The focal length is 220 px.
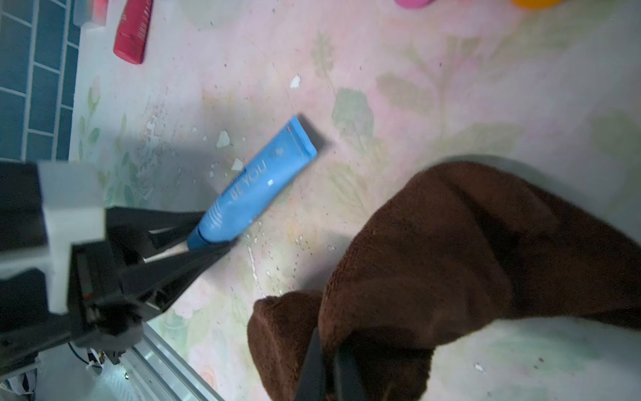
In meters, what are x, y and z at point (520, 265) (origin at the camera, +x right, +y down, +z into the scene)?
(0.100, 0.028, 0.113)

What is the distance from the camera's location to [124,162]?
35.9 centimetres

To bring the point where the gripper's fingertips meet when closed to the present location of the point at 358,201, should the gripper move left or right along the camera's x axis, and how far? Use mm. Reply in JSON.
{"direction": "right", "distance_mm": 27}

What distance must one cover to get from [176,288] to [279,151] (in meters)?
0.137

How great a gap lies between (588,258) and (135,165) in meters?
0.479

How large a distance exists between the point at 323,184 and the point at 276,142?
4.8cm

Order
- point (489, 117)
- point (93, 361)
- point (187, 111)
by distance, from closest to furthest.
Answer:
point (489, 117)
point (187, 111)
point (93, 361)

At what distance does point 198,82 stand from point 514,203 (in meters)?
0.320

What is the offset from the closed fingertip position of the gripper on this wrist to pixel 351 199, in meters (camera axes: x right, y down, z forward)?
(0.022, -0.055, 0.078)

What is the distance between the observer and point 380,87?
0.165 meters

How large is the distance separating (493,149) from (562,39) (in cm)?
5.9

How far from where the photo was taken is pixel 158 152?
31.0 centimetres

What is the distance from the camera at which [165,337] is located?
0.292 meters

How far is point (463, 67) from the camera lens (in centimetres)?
14.0

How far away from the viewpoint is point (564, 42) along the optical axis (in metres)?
0.118

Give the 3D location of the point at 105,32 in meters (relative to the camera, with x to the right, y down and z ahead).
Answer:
(-0.385, -0.289, 0.401)

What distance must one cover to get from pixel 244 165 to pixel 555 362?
0.257 metres

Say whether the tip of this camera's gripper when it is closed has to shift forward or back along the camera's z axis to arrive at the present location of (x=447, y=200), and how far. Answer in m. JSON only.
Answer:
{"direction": "forward", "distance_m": 0.018}

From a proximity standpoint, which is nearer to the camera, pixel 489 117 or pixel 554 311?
pixel 554 311

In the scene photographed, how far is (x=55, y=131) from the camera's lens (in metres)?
0.498

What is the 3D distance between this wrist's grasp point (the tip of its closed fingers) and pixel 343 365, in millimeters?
25

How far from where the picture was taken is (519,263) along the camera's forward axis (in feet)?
0.372

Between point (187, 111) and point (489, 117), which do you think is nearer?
point (489, 117)

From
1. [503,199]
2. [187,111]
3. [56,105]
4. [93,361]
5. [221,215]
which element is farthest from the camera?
[56,105]

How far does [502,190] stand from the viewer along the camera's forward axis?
4.32 inches

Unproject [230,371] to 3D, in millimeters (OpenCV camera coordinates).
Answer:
(-95, 160, 233)

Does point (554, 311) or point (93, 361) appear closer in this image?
point (554, 311)
